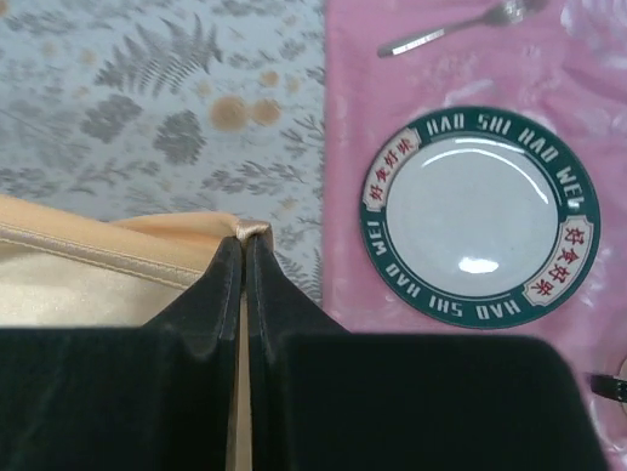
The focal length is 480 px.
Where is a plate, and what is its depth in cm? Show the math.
Location: (480, 210)
Edge pixels: (360, 217), (599, 217)
Size in pixels = 599 - 360 = 239 px
Actual size ≈ 19.9 cm
Depth = focal length * actual size / size in pixels = 480 * 19.9 / 239 = 40.0 cm
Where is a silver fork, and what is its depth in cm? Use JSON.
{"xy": [509, 12], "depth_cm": 46.8}
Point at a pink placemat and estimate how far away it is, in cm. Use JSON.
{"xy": [560, 69], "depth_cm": 44.5}
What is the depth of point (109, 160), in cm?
53.4
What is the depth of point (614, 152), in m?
0.418
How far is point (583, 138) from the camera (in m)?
0.426
